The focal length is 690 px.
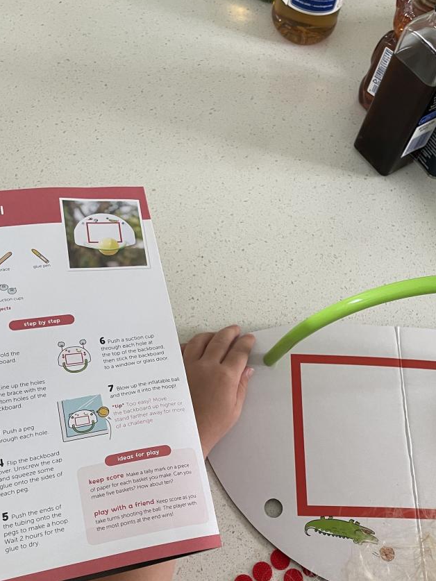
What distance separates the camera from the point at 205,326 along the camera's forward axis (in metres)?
0.65

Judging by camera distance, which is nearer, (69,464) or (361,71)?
(69,464)

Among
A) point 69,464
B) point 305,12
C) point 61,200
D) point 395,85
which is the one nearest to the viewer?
point 69,464

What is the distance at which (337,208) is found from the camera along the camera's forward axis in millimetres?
747

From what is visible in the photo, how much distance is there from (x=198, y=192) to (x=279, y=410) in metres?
0.25

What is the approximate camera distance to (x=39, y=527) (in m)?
0.42

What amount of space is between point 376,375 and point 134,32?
1.62ft

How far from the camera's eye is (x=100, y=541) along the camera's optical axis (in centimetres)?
43

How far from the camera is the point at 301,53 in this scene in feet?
2.80

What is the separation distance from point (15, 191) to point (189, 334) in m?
0.21

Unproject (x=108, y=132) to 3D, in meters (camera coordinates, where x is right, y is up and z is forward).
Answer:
(-0.12, 0.17, 0.75)

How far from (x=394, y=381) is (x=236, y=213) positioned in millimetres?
235

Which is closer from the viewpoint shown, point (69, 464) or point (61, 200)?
point (69, 464)

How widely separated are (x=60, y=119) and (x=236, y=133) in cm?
19

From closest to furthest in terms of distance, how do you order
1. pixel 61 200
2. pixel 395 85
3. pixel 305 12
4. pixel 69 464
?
pixel 69 464
pixel 61 200
pixel 395 85
pixel 305 12

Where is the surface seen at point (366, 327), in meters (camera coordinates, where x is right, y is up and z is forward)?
(0.14, -0.04, 0.66)

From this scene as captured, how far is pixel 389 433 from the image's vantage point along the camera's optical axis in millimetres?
600

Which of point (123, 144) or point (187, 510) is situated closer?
point (187, 510)

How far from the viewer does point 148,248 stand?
0.54 m

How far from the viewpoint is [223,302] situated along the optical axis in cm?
67

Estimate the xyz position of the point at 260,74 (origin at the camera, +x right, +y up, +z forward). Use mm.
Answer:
(49, 253, 827)

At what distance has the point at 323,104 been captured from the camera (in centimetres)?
82

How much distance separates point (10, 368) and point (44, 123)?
0.36 metres
